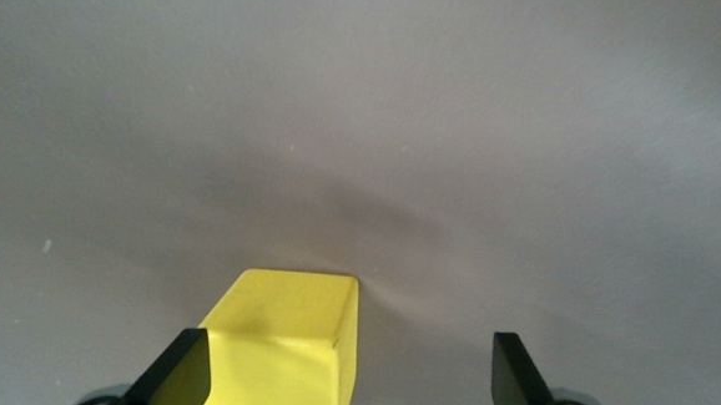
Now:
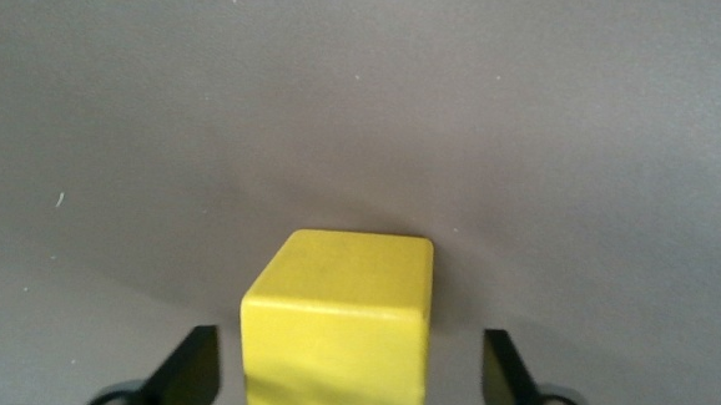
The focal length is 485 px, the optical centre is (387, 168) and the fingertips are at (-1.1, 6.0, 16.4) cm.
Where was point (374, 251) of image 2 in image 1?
[306, 289]
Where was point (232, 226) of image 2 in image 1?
[193, 266]
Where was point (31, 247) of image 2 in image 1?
[22, 285]
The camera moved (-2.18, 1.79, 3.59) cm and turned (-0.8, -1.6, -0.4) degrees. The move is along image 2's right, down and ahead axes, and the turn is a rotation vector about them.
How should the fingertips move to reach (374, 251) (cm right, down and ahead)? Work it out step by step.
Same point in image 1: (306, 289)
Lens distortion: small
Corrected for the turn = (306, 289) rotated by (0.8, 1.6, 0.4) degrees = (319, 281)
Parallax in x = 319 − 374 = -55 px
Pixels from centre = 319 − 387 = -68 px
Depth = (focal length × move right − pixels from centre × move ahead) / parallax = (485 × (-2.18) − (-68) × 3.59) / (-55) = (-1057.3 − (-244.12)) / (-55) = -813.18 / (-55) = 14.8 cm
Right of the camera = (x − centre x) × depth / focal length = (374 − 387) × 14.8 / 485 = -0.4 cm
Down from the camera = (y − centre y) × depth / focal length = (251 − 168) × 14.8 / 485 = 2.5 cm
From the fingertips = (right, down, depth) − fingertips = (-0.4, 2.5, 14.8) − (-1.1, 6.0, 16.4) = (0.7, -3.5, -1.6) cm
Between the fingers? no
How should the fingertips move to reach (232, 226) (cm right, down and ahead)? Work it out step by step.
Same point in image 1: (193, 266)
Lens distortion: small
Corrected for the turn = (193, 266) rotated by (0.8, 1.6, 0.4) degrees = (208, 257)
Parallax in y = 257 − 226 = 31 px
Pixels from centre = 257 − 168 = 89 px
Depth = (focal length × move down − pixels from centre × move ahead) / parallax = (485 × 1.79 − 89 × 3.59) / 31 = (868.15 − 319.51) / 31 = 548.64 / 31 = 17.7 cm
Right of the camera = (x − centre x) × depth / focal length = (232 − 387) × 17.7 / 485 = -5.7 cm
Down from the camera = (y − centre y) × depth / focal length = (226 − 168) × 17.7 / 485 = 2.1 cm
From the fingertips = (right, down, depth) − fingertips = (-5.7, 2.1, 17.7) − (-1.1, 6.0, 16.4) = (-4.6, -3.9, 1.3) cm
Between the fingers? no
